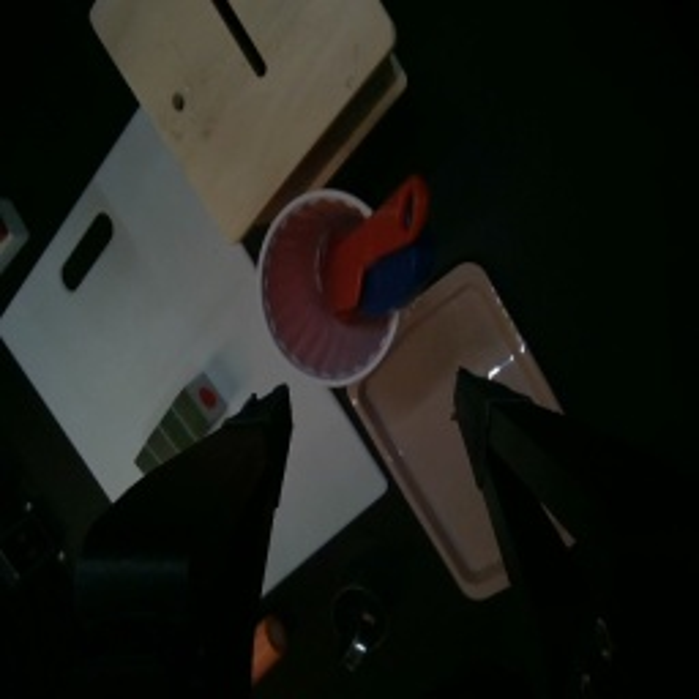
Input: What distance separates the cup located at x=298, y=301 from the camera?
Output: 34.2 cm
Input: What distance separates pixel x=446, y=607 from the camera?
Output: 42.3 cm
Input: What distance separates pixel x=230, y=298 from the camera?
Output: 40.3 cm
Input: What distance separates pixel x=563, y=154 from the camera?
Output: 33.4 cm
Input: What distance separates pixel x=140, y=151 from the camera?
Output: 39.2 cm
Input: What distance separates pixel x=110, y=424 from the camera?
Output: 45.2 cm
